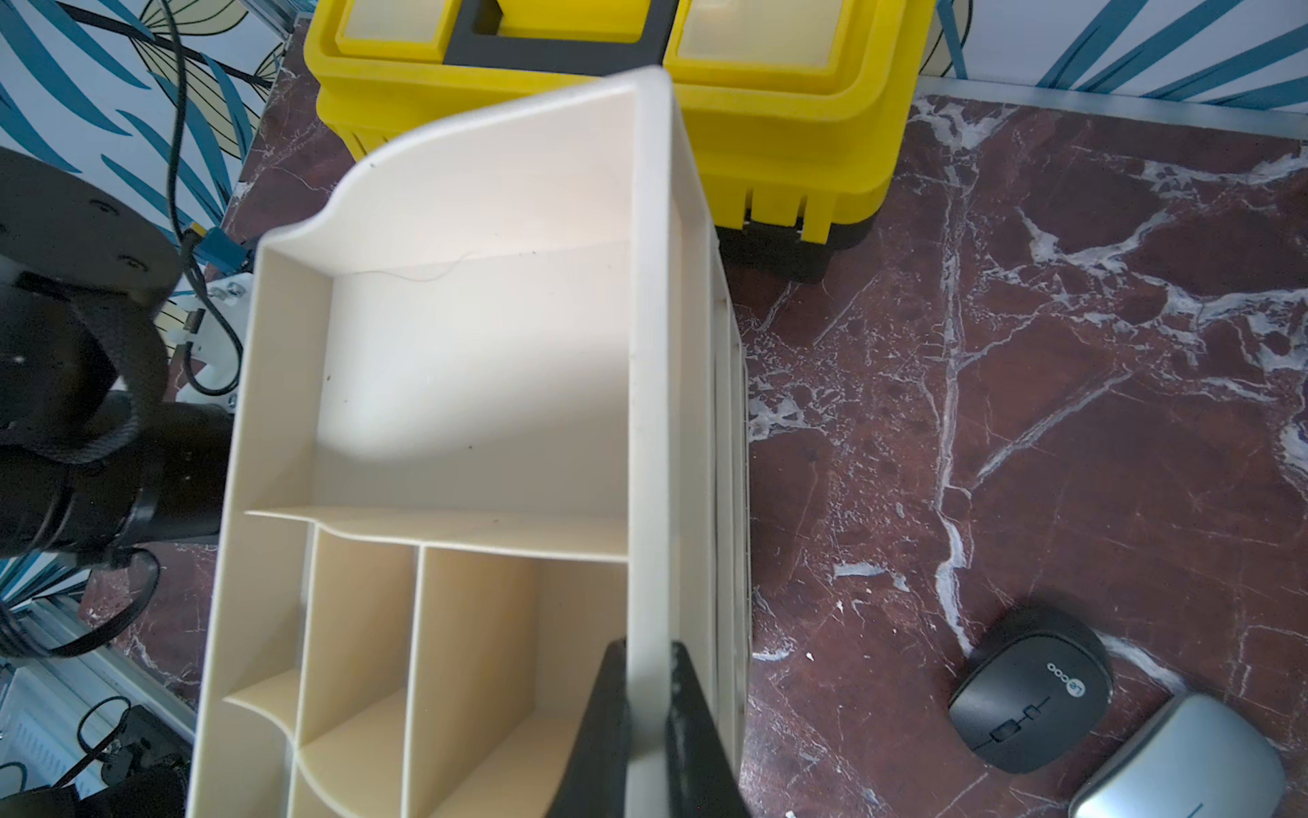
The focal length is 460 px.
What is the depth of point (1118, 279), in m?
0.312
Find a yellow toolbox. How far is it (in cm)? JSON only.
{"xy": [792, 86], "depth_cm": 20.4}
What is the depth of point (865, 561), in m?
0.330
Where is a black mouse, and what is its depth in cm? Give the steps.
Location: (1033, 697)
Edge pixels: (986, 761), (1079, 622)
Apparent size = √((1079 − 986)² + (761 − 622)²) = 167 px
Physical size ≈ 9.9 cm
Depth = focal length × physical size / apparent size = 460 × 9.9 / 167 = 27.3 cm
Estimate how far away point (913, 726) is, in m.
0.311
